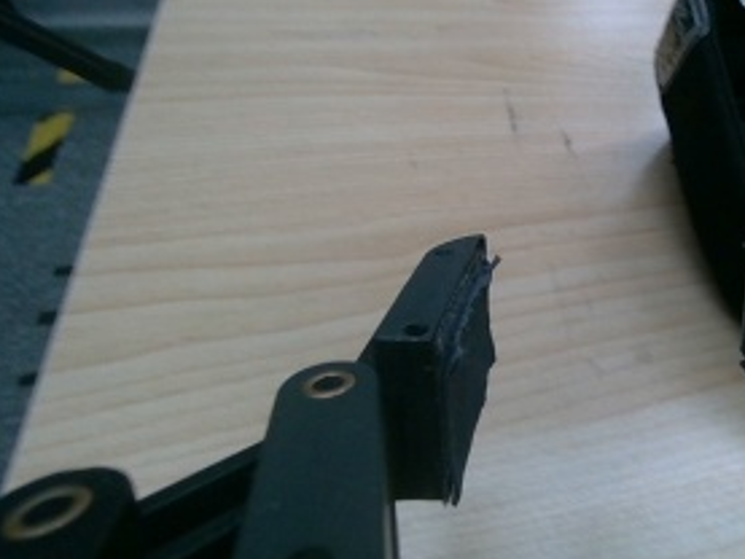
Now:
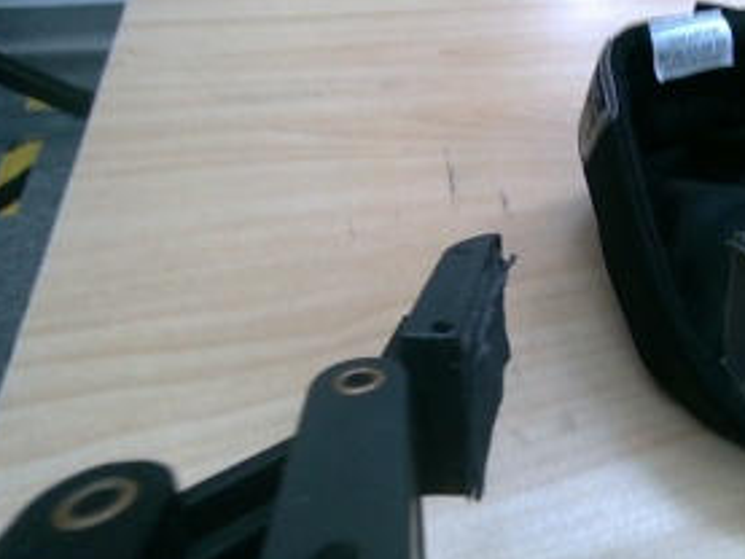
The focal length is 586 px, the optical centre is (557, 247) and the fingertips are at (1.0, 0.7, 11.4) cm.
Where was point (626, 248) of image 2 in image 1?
[713, 171]
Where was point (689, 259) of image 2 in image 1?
out of view
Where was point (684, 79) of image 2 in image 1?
out of view
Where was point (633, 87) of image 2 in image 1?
[719, 9]
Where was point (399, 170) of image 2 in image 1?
[459, 107]
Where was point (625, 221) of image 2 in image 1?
[713, 142]
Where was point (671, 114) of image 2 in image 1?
out of view
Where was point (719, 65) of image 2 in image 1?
out of view
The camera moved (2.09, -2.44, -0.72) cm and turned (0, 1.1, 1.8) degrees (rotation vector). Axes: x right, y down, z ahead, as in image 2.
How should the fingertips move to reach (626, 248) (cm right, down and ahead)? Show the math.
In image 1: (713, 171)
Lens distortion: small
With the camera's turn undone = (713, 171) rotated by (0, -1.1, -1.8) degrees = (699, 167)
Shift in y = 167 − 248 = -81 px
Pixels from centre = 167 − 247 = -80 px
Depth = (focal length × move down − pixels from centre × move ahead) ÷ shift = (586 × (-2.44) − (-80) × (-0.72)) ÷ (-81) = (-1429.84 − 57.6) ÷ (-81) = -1487.44 ÷ (-81) = 18.4 cm
Right of the camera = (x − centre x) × depth ÷ focal length = (626 − 557) × 18.4 ÷ 586 = 2.2 cm
Down from the camera = (y − centre y) × depth ÷ focal length = (248 − 247) × 18.4 ÷ 586 = 0.0 cm
Offset = (right, down, depth) − fingertips = (2.2, 0.0, 18.4) − (1.0, 0.7, 11.4) = (1.2, -0.7, 7.0) cm
Between the fingers? no
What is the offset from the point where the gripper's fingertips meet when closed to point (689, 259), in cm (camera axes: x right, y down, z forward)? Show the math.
In image 1: out of view, so can't triangulate
Depth ≈ 20.7 cm
Right of the camera = (x − centre x) × depth ÷ focal length = (689 − 557) × 20.7 ÷ 586 = 4.7 cm
Down from the camera = (y − centre y) × depth ÷ focal length = (259 − 247) × 20.7 ÷ 586 = 0.4 cm
Offset = (right, down, depth) − fingertips = (4.7, 0.4, 20.7) − (1.0, 0.7, 11.4) = (3.7, -0.3, 9.3) cm
Between the fingers? no
